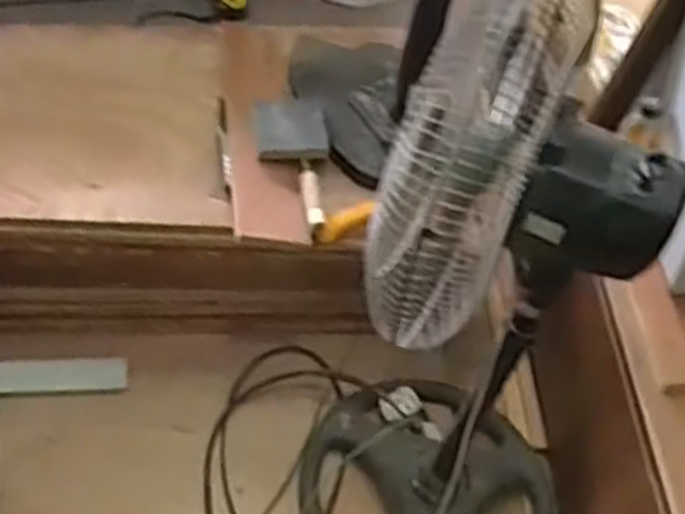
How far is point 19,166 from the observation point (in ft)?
4.609

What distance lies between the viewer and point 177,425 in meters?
1.456

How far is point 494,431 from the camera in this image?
5.020 feet

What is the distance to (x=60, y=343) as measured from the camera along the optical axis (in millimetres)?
1553

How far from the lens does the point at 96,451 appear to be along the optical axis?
4.673 ft

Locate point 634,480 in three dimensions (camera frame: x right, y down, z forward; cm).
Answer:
(36.7, 28.2, 116.8)

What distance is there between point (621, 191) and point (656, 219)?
0.039 meters

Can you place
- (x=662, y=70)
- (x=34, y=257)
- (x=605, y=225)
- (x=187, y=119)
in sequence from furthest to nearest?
1. (x=187, y=119)
2. (x=34, y=257)
3. (x=662, y=70)
4. (x=605, y=225)

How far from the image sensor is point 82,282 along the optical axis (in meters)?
1.489

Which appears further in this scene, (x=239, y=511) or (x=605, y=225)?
(x=239, y=511)

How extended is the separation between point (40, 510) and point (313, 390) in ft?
1.525

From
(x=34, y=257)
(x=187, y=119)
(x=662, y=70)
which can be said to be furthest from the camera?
(x=187, y=119)

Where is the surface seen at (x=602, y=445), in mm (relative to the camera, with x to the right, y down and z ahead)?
(365, 265, 1303)

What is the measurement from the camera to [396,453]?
1.464 meters

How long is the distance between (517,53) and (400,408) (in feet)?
2.572

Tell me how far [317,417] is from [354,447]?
75mm

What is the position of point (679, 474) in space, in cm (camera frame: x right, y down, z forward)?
(40.4, 26.2, 111.9)

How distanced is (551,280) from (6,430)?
884 mm

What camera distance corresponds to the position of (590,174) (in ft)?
2.738

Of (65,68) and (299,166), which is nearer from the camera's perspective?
(299,166)

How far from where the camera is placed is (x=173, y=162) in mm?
1503

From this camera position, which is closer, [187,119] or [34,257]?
[34,257]

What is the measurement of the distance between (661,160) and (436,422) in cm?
76.4
